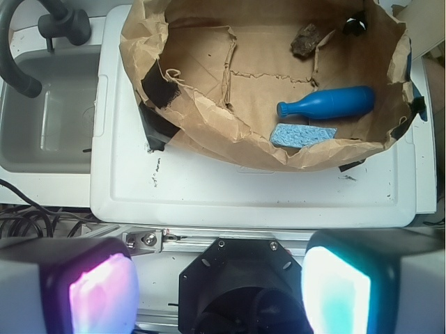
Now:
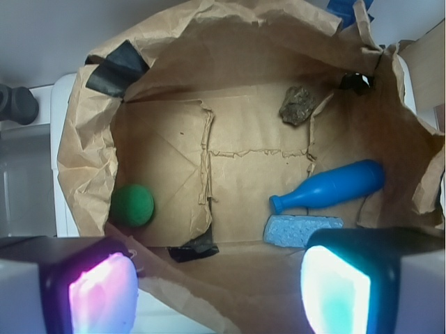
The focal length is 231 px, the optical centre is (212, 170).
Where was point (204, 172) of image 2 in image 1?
[225, 85]
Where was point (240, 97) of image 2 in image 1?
[259, 33]
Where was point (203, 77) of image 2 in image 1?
[231, 12]
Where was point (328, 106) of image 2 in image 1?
[331, 44]
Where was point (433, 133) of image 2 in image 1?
[398, 22]
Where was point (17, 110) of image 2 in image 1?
[76, 27]
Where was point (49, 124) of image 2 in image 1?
[100, 45]
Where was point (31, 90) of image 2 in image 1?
[88, 17]
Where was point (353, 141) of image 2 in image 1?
[351, 75]
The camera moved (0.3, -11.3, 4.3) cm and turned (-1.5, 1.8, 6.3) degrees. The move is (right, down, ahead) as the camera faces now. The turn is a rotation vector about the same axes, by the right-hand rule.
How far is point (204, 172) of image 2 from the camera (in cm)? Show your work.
Same point in image 1: (225, 85)
Lens distortion: small
With the camera's turn undone = (225, 85) rotated by (1.5, -1.8, -6.3) degrees = (208, 78)
Disparity in y = 78 - 172 = -94 px
Pixels from centre = 78 - 170 = -92 px
Depth = (focal length × move down - pixels from centre × move ahead) / disparity = (231 × (-11.3) - (-92) × 4.3) / (-94) = (-2610.3 - (-395.6)) / (-94) = -2214.7 / (-94) = 23.6 cm
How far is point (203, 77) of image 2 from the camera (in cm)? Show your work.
Same point in image 1: (231, 12)
Lens distortion: too large to triangulate
Depth ≈ 23.1 cm
